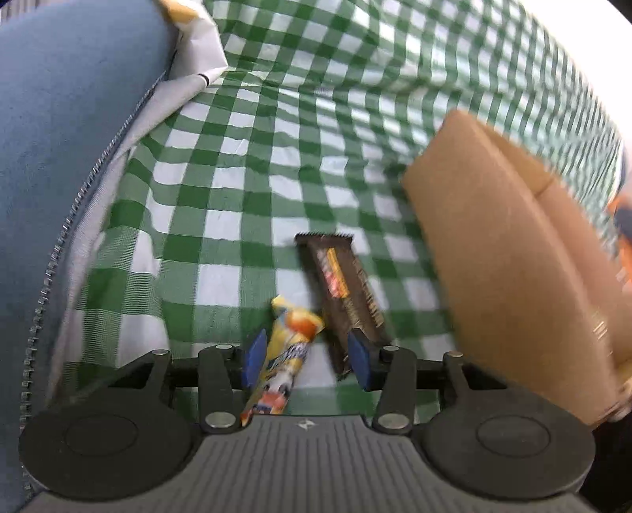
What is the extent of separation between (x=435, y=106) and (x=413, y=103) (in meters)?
0.055

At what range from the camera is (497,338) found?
20.8cm

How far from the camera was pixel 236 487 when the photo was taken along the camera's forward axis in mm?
38

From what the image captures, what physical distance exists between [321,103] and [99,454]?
49.1 centimetres

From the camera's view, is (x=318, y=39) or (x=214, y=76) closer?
(x=214, y=76)

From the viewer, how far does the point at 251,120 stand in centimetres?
33.4

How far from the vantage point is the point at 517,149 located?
31.9 centimetres

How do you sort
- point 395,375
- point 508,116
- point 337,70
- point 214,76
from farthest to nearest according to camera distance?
point 508,116
point 337,70
point 214,76
point 395,375

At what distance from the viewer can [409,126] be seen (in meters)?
0.482

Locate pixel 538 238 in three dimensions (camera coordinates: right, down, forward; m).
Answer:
(0.179, -0.020, 0.176)

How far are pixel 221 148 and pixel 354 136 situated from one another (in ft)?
0.657

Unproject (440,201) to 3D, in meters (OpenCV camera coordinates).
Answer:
(0.146, -0.069, 0.298)

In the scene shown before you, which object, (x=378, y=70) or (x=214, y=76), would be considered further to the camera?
(x=378, y=70)

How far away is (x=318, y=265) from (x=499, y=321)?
16.3 cm

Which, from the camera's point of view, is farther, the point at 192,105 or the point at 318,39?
the point at 318,39

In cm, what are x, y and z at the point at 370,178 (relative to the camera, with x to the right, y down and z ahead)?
(7.8, -10.7, 35.1)

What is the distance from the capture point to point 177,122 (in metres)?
0.289

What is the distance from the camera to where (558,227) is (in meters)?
0.360

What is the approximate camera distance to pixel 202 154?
0.907 feet

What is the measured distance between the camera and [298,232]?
10.17 inches

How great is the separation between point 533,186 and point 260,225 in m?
0.458

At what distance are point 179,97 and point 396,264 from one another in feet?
0.966

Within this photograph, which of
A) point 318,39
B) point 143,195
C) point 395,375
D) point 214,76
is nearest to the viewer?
point 395,375
